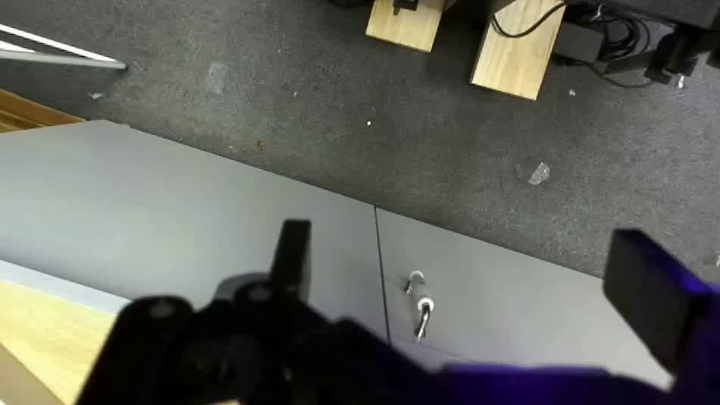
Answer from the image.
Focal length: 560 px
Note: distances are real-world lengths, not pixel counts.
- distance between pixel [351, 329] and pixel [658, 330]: 8.1 cm.
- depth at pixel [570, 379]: 9.6 cm.
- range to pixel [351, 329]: 9.8 cm.
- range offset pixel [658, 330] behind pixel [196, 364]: 2.4 cm.
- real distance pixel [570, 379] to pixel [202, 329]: 7.1 cm.
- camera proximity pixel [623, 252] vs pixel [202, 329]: Pixel [202, 329].
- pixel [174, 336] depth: 10.7 cm.
